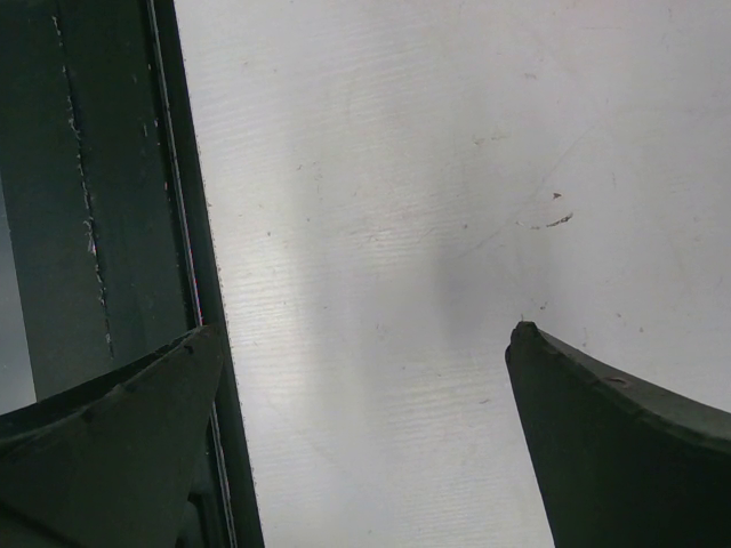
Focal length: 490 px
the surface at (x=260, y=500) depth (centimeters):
34.6
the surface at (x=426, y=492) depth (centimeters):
33.3
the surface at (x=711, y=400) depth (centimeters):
30.9
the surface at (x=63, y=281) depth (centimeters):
36.0
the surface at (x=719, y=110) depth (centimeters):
30.1
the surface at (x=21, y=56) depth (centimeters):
35.6
